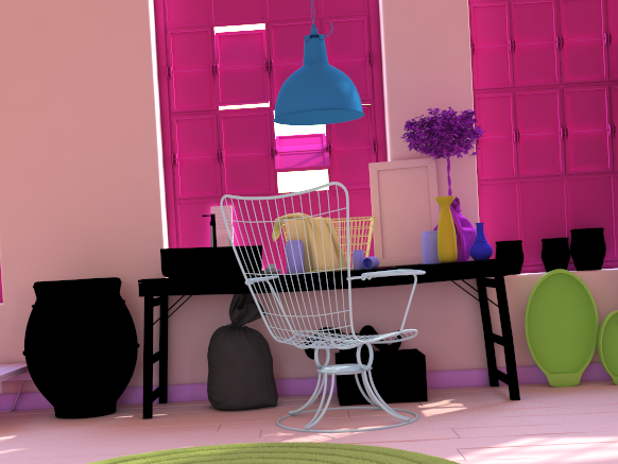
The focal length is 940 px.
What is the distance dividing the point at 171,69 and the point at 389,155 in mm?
1564

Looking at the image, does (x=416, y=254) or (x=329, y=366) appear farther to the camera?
(x=416, y=254)

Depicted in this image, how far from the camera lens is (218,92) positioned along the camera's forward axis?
6.31m

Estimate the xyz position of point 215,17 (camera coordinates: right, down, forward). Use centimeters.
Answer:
(-63, -143, 641)

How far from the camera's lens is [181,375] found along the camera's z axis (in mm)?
6101

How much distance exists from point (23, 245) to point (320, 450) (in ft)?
9.90

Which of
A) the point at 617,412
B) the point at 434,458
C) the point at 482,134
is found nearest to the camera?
the point at 434,458

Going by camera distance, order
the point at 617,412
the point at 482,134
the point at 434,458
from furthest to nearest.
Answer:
the point at 482,134 → the point at 617,412 → the point at 434,458

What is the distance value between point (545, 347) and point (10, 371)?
3.35m

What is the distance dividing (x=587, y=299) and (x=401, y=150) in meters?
1.50

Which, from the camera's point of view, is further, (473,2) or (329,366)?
(473,2)

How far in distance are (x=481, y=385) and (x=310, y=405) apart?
1406 mm

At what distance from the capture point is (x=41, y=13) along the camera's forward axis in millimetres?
6180

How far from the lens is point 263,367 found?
5599mm

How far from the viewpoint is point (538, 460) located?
3.83 meters

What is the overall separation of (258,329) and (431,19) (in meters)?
2.28

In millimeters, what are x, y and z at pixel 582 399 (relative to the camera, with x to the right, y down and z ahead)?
(1535, 945, 5320)

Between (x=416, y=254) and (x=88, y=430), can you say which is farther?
(x=416, y=254)

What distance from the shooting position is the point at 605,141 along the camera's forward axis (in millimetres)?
6376

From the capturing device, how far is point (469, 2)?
21.0 feet

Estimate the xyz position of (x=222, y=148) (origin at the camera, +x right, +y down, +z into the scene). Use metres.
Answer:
(-0.58, -0.56, 6.36)

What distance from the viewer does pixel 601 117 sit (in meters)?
6.38

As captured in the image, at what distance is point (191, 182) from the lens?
20.9 feet
